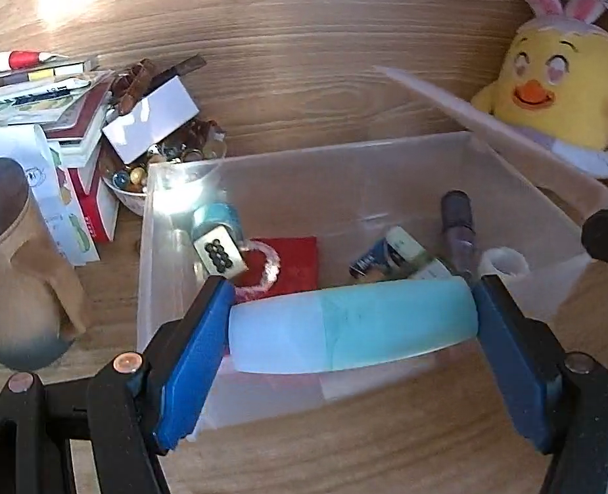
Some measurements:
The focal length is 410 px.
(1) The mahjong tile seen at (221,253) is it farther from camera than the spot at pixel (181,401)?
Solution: yes
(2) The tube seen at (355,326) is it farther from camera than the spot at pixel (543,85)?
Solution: no
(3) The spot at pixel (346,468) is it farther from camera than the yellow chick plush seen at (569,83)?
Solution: no
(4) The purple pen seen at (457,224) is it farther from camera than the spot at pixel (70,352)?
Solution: yes
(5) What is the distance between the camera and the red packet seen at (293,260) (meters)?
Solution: approximately 0.285 m
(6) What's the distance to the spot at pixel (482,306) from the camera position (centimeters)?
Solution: approximately 10.5 cm
